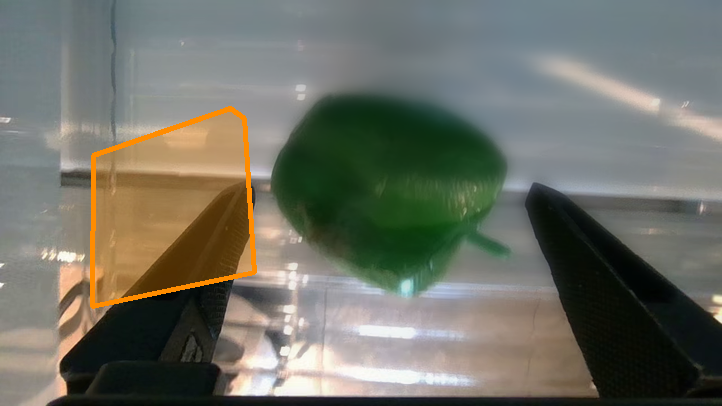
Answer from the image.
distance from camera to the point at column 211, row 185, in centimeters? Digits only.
23.0
